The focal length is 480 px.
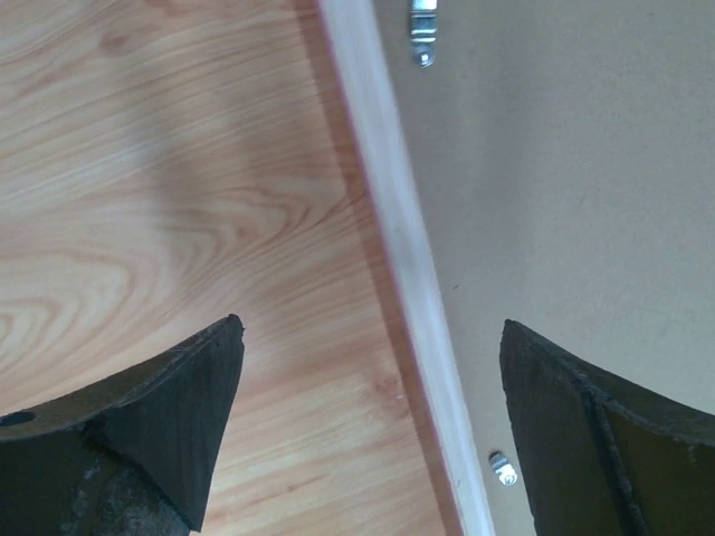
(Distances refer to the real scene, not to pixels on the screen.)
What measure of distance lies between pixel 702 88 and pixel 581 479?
175 mm

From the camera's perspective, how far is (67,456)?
64 mm

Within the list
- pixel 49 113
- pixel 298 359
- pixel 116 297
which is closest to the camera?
pixel 49 113

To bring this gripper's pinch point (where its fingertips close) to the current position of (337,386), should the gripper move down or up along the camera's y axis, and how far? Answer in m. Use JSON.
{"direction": "down", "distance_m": 0.034}

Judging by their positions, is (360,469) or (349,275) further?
(360,469)

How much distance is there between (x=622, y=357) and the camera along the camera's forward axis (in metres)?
0.23

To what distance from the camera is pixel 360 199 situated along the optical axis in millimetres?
190

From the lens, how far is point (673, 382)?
23.8cm

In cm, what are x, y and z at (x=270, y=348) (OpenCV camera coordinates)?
(-3.6, 3.4, 20.5)

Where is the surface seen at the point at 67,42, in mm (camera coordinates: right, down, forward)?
(-93, -72, 157)

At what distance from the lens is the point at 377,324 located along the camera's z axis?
208mm

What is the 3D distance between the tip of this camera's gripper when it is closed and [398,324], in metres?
0.06

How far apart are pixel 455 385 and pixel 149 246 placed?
13.3 cm

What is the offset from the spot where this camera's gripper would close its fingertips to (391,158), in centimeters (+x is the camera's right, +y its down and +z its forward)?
(0.8, -5.6, 1.5)

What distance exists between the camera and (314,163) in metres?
0.18

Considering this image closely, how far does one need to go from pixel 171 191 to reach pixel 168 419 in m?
0.10

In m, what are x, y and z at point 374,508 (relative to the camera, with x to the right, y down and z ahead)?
(0.009, 0.123, 0.244)

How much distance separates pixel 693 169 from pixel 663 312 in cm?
6.8

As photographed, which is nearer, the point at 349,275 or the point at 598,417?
the point at 598,417

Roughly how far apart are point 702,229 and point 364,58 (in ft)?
0.56

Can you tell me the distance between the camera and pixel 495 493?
24.0cm

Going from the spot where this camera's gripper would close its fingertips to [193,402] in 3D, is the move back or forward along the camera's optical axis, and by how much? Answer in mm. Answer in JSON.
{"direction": "back", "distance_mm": 40}

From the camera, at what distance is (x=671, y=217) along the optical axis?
204mm

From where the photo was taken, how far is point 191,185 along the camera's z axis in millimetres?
178

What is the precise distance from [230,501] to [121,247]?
0.13 m

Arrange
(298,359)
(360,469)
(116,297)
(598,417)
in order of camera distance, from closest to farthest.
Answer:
(598,417) → (116,297) → (298,359) → (360,469)
